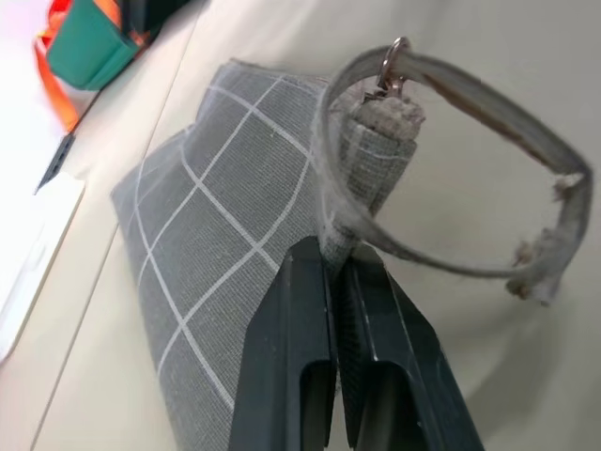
Is it point x=494, y=386 or point x=251, y=155 that's closer to the camera?
Options: point x=494, y=386 | point x=251, y=155
Answer: point x=494, y=386
Is it point x=215, y=337 or point x=365, y=270 that's closer to the camera?
Options: point x=365, y=270 | point x=215, y=337
Answer: point x=365, y=270
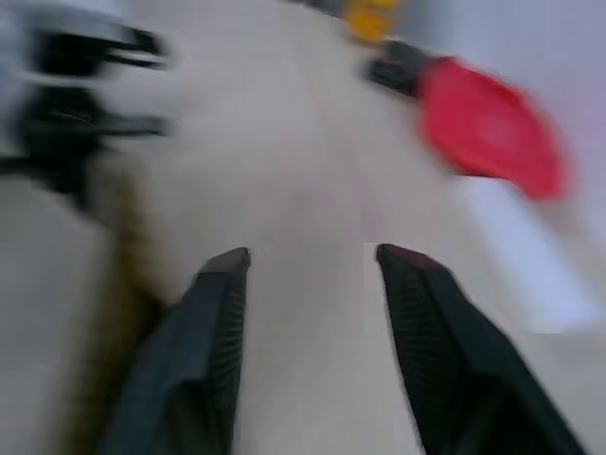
Is it point x=469, y=322 or point x=485, y=176 that's closer to the camera?
Options: point x=485, y=176 | point x=469, y=322
Answer: point x=469, y=322
